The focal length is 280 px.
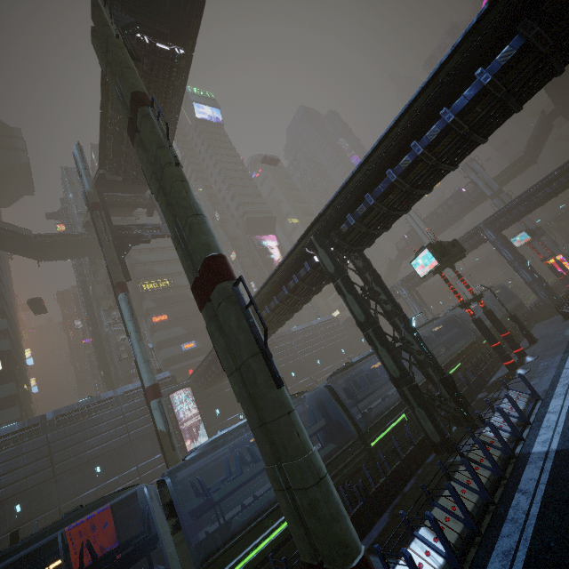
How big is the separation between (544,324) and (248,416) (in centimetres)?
3014

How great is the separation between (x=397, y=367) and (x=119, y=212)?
38.8m

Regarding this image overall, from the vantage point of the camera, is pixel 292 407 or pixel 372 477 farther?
pixel 372 477

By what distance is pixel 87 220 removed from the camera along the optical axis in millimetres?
39562

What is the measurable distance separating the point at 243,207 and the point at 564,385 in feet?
216

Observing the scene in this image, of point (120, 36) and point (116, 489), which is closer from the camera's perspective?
point (120, 36)

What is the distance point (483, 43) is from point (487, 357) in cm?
2068

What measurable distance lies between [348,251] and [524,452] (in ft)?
34.5

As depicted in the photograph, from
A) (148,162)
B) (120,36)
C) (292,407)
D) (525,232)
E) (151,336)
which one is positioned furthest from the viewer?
(151,336)

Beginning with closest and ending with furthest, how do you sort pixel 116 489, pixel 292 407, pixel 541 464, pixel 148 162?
pixel 292 407 → pixel 541 464 → pixel 148 162 → pixel 116 489

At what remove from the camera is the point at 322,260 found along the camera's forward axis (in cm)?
1574

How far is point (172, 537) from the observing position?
391 inches

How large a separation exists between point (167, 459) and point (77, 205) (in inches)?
2022

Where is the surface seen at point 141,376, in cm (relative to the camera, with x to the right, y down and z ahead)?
(-1075, 693, 2144)

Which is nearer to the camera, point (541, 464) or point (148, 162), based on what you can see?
point (541, 464)

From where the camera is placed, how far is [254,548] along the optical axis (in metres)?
9.21

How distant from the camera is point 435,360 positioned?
47.2ft

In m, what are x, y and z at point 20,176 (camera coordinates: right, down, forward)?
(-54.12, -22.18, 58.41)

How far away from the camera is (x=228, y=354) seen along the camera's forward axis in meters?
9.34

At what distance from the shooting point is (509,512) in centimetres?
749

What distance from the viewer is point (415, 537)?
23.7 ft

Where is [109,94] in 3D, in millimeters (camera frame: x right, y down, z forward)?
(-12991, -14115, 21156)

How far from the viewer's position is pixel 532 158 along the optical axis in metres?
49.7
